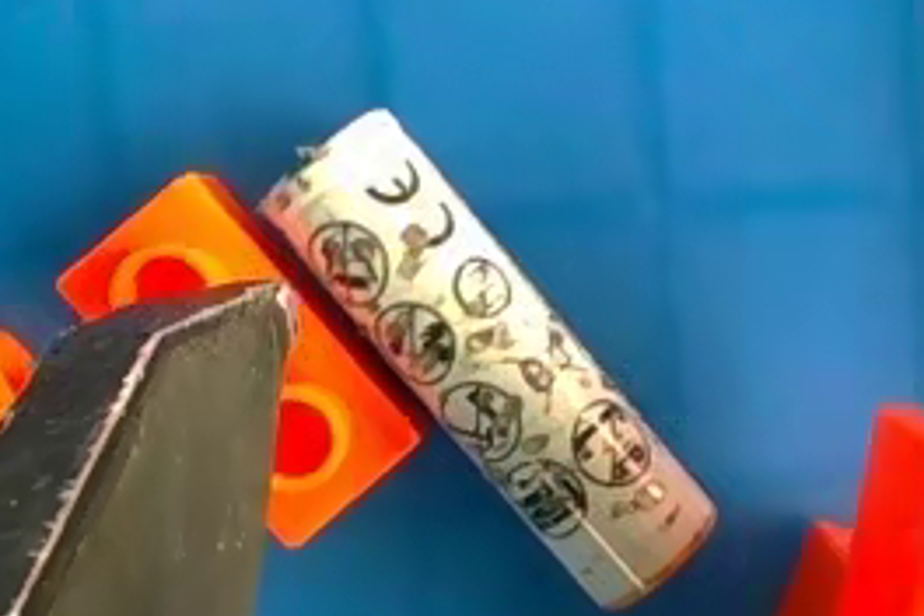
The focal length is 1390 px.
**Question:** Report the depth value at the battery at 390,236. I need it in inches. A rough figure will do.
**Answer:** Close to 5 in.

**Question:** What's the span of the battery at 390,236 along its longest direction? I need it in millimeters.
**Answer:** My estimate is 50 mm.

